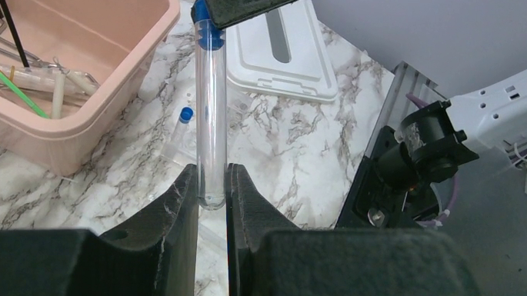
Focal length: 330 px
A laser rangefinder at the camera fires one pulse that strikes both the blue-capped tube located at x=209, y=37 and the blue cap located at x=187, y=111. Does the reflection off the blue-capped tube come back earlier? yes
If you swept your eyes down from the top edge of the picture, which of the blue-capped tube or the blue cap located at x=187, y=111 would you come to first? the blue-capped tube
